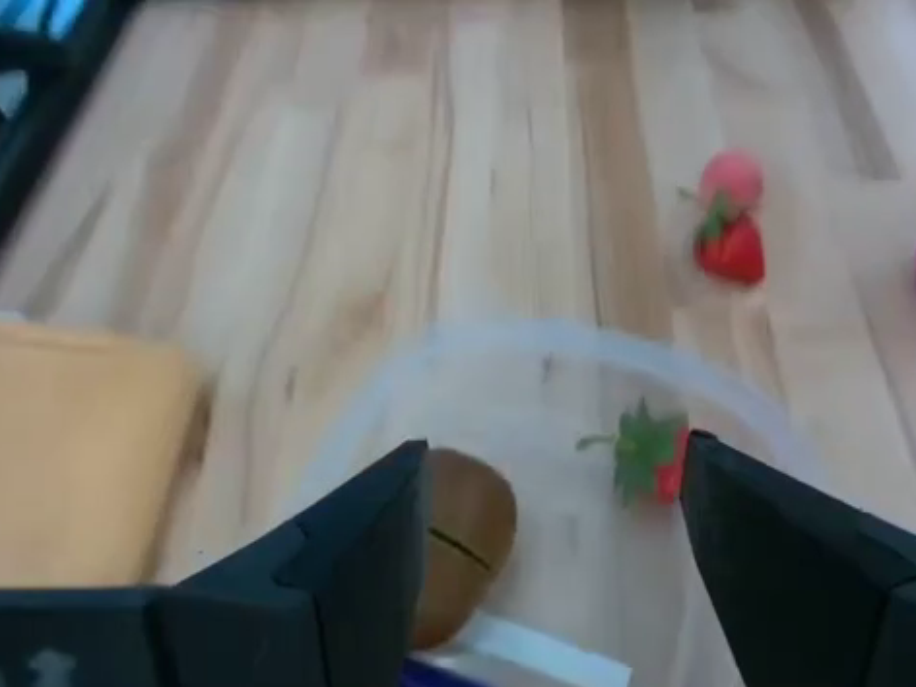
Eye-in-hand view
Tell me if the tool tip is pointed at the small red strawberry at (647,453) with no more than 2 inches of miss. Write 1 for yes and 0 for no.
=> 0
Tell me whether the brown fruit at (457,538) sits left of the fingers. Write 1 for yes and 0 for no.
=> 1
Suppose you drive the end effector forward by 8 inches. Would you still come up short of the small red strawberry at (647,453)? Write 1 for yes and 0 for no.
=> 0
From this vantage point, how far off is the brown fruit at (457,538) (inches)? Use a full sentence.
=> In this image, the depth of the brown fruit at (457,538) is roughly 7.8 inches.
Based on the wrist camera, what up or down move of the end effector aligns it with the brown fruit at (457,538) (inches)? Use a full sentence.
=> In gripper coordinates, the vertical delta from the gripper's pointing axis to the brown fruit at (457,538) is 2.6 inches down.
